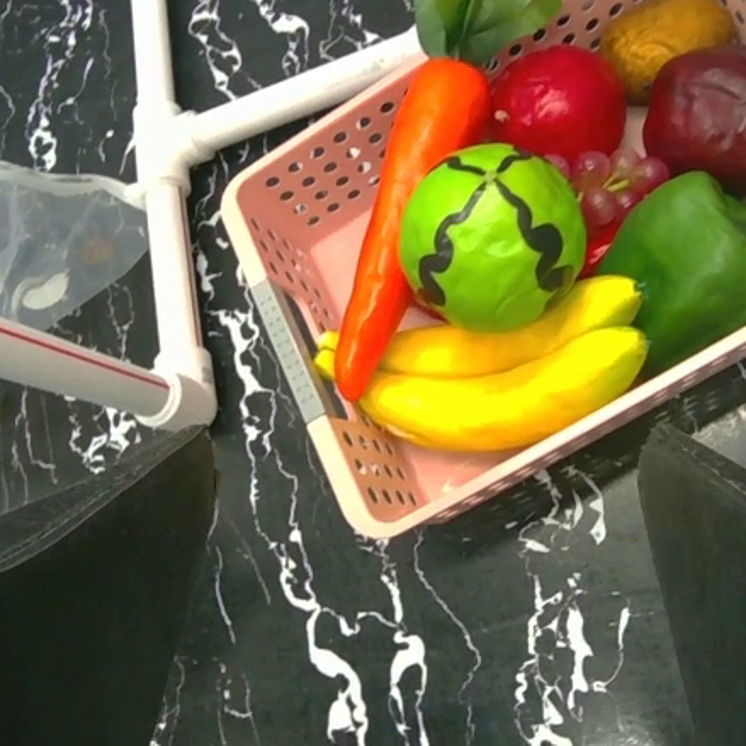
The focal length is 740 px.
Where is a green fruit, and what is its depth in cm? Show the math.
Location: (490, 235)
Endpoints: (425, 305), (559, 171)
Size in the image = √((559 - 425)² + (305 - 171)²) = 190 px
Real size ≈ 7.7 cm
Distance = focal length · real size / size in the image = 740 · 7.7 / 190 = 30.0 cm
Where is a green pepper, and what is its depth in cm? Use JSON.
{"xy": [690, 248], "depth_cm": 31.5}
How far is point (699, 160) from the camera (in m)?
0.343
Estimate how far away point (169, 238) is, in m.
0.474
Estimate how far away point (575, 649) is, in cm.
36.0
